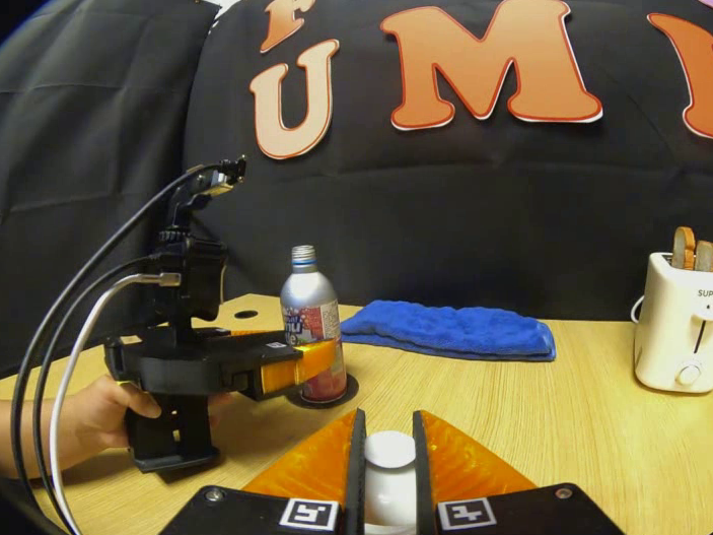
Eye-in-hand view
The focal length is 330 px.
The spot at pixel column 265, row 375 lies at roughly 0.231 m from the camera.
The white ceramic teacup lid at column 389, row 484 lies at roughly 0.094 m from the camera.
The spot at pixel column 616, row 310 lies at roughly 0.430 m from the camera.
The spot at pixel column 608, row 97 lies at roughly 0.313 m from the camera.
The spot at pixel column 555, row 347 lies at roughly 0.414 m from the camera.
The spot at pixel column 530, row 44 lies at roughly 0.348 m from the camera.
